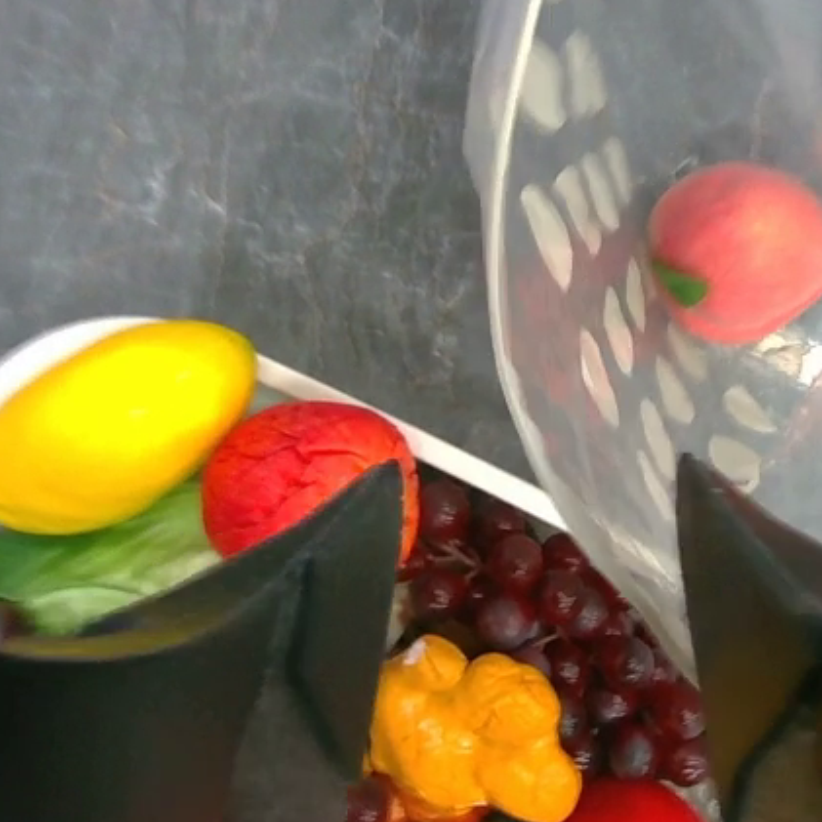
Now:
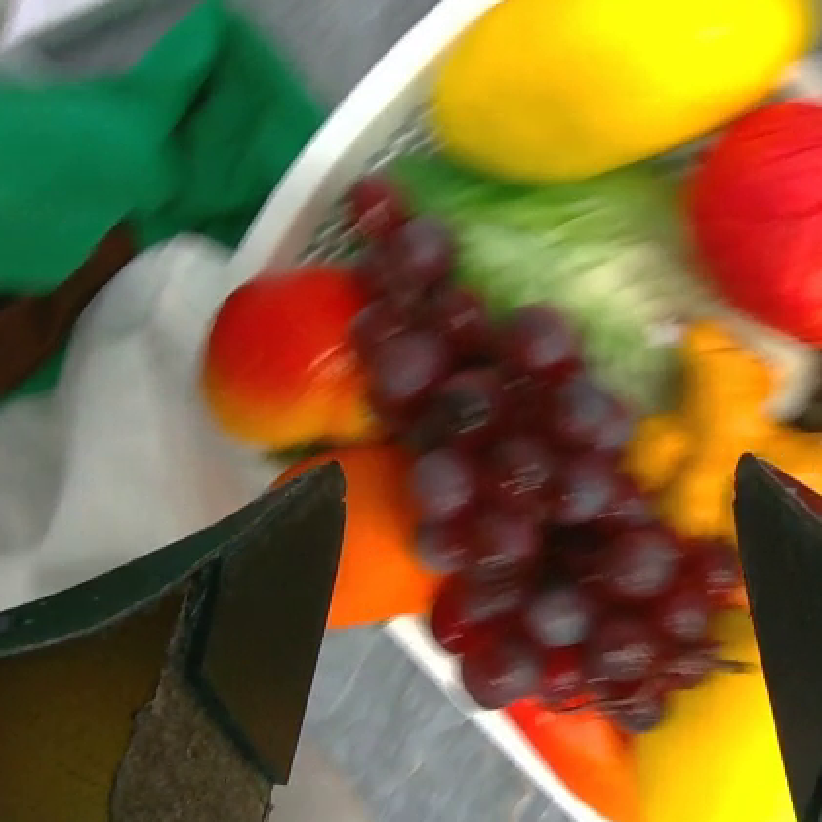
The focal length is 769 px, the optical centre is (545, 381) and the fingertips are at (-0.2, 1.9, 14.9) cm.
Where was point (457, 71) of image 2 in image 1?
out of view
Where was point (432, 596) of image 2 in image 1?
out of view
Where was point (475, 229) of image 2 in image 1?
[50, 589]
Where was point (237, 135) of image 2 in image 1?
out of view
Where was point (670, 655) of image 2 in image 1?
out of view
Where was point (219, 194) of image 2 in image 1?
out of view
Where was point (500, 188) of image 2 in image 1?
[70, 544]
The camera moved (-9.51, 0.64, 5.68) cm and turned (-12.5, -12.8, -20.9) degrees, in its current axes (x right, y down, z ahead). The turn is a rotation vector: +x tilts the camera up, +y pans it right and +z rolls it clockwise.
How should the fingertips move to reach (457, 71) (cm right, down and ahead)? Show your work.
Same point in image 1: out of view, so can't triangulate
Depth by eye ≈ 23.4 cm
Right of the camera = (x - centre x) * depth / focal length = (457 - 545) * 23.4 / 769 = -2.7 cm
Down from the camera = (y - centre y) * depth / focal length = (71 - 381) * 23.4 / 769 = -9.4 cm
From the fingertips = (right, down, depth) - fingertips = (-2.7, -9.4, 23.4) - (-0.2, 1.9, 14.9) = (-2.5, -11.3, 8.5) cm
If I closed now, would that point be between the fingertips? no
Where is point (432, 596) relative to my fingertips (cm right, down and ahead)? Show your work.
Same point in image 1: out of view, so can't triangulate
Depth by eye ≈ 23.5 cm
Right of the camera = (x - centre x) * depth / focal length = (432 - 545) * 23.5 / 769 = -3.5 cm
Down from the camera = (y - centre y) * depth / focal length = (596 - 381) * 23.5 / 769 = 6.6 cm
From the fingertips = (right, down, depth) - fingertips = (-3.5, 6.6, 23.5) - (-0.2, 1.9, 14.9) = (-3.3, 4.7, 8.6) cm
If I closed now, would that point be between the fingertips? no
